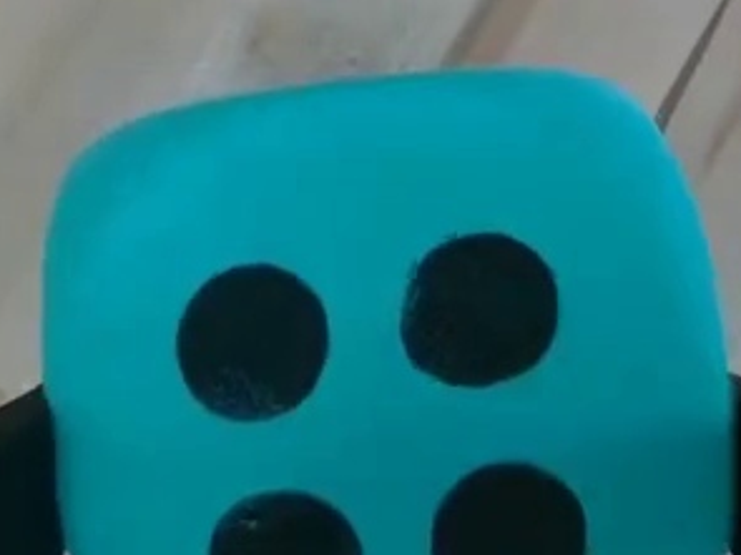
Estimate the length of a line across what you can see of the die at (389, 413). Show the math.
Physical size ≈ 7.5 cm
Edge pixels: (55, 446), (728, 381)
Size in the image = √((728 − 55)² + (446 − 381)²) = 676 px
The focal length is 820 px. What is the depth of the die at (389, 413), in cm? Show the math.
Depth = focal length × physical size ÷ size in the image = 820 × 7.5 ÷ 676 = 9.1 cm
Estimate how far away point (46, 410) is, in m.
0.094
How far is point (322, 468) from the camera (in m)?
0.090
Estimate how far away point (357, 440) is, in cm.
9.0
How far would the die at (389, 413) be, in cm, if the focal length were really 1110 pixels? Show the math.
Depth = focal length × physical size ÷ size in the image = 1110 × 7.5 ÷ 676 = 12.3 cm
